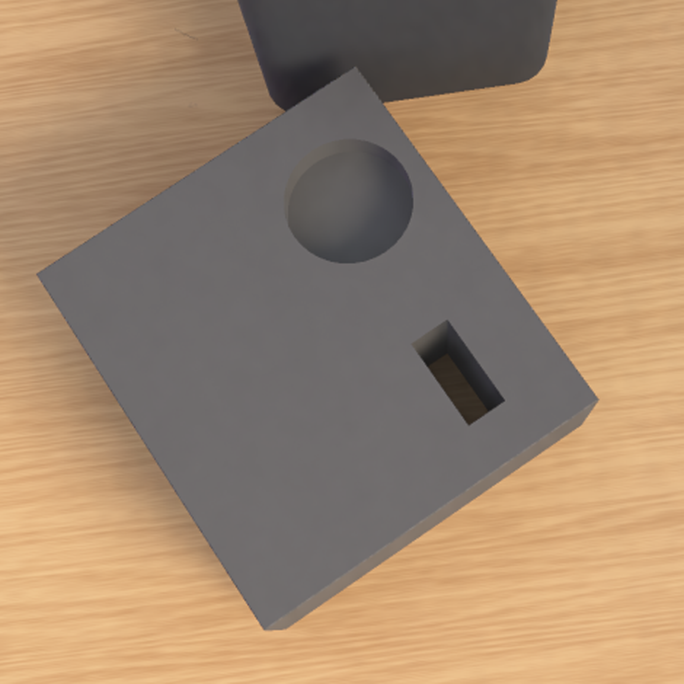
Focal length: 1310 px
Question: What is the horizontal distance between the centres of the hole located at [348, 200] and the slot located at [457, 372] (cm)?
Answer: About 7.3 cm

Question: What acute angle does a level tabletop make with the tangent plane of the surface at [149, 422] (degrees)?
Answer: About 0°

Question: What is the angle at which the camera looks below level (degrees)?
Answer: About 77°

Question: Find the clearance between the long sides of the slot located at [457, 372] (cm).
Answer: About 1.5 cm

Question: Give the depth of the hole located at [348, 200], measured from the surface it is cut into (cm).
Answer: About 1.3 cm

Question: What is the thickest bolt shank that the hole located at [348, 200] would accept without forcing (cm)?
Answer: About 4.7 cm

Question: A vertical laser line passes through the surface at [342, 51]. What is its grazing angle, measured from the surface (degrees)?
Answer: About 0°

